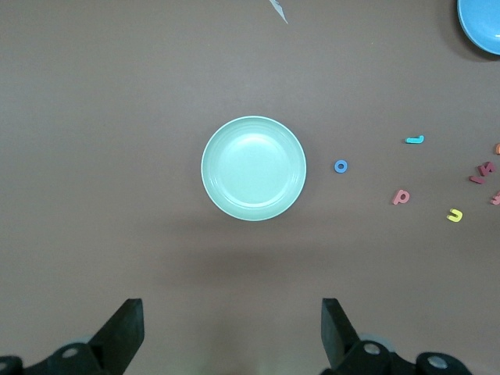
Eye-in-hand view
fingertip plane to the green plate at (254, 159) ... 0.427 m
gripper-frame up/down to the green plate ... 0.085 m up
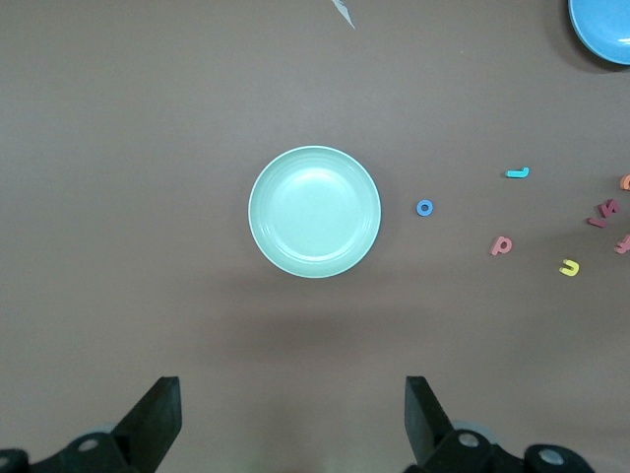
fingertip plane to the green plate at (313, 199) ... 0.427 m
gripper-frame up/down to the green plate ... 0.088 m up
